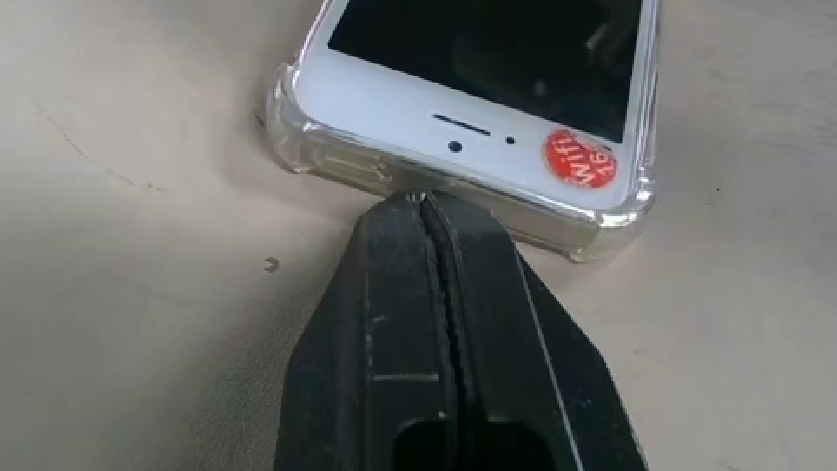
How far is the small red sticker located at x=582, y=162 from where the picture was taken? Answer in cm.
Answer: About 11 cm from the camera.
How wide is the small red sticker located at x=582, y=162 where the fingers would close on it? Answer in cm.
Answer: I'd put it at 1 cm.
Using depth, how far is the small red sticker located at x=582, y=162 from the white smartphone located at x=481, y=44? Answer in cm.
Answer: Close to 3 cm.
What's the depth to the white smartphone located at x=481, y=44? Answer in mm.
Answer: Approximately 116 mm.
